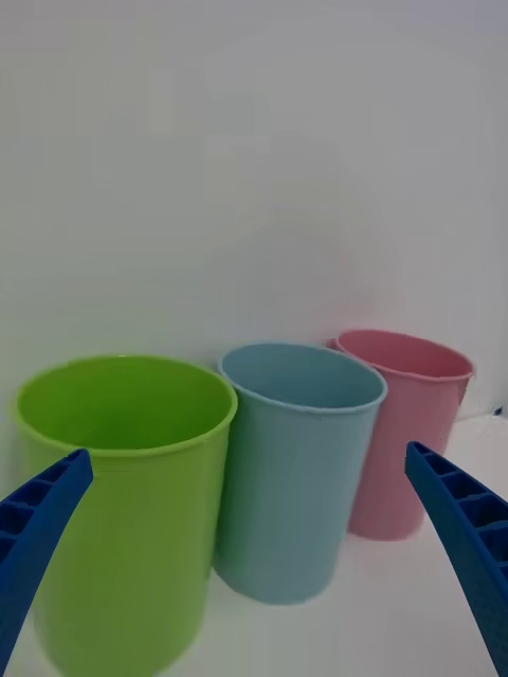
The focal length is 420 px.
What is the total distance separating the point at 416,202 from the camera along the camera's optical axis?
0.55 m

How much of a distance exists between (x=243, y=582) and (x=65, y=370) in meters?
0.27

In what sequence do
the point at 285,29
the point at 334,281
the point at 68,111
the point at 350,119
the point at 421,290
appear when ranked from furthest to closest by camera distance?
the point at 421,290 → the point at 334,281 → the point at 350,119 → the point at 285,29 → the point at 68,111

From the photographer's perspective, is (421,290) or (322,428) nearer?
(322,428)

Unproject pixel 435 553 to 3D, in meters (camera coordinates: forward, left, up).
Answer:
(0.504, -0.223, -0.260)

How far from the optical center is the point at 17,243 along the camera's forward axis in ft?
1.08

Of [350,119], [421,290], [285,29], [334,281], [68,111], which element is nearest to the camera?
[68,111]

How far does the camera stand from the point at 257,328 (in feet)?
1.59

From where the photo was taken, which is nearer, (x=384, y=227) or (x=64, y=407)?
(x=64, y=407)

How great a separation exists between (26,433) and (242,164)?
0.30 meters

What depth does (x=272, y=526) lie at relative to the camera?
0.38 metres

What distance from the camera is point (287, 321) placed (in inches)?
19.86

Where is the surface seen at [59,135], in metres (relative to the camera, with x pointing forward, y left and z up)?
(0.321, 0.150, 0.160)

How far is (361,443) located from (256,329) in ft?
0.59

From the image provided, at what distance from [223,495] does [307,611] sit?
14.6cm

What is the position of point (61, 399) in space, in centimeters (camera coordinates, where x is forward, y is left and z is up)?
(35.9, 16.5, -5.1)

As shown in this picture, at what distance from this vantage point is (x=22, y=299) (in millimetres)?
345

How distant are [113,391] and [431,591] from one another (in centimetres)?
40.2

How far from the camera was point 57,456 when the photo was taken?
25.8cm

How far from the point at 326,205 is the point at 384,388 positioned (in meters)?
0.22

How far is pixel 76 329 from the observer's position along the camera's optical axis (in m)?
0.38

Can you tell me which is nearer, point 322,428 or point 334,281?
point 322,428

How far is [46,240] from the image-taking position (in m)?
0.34
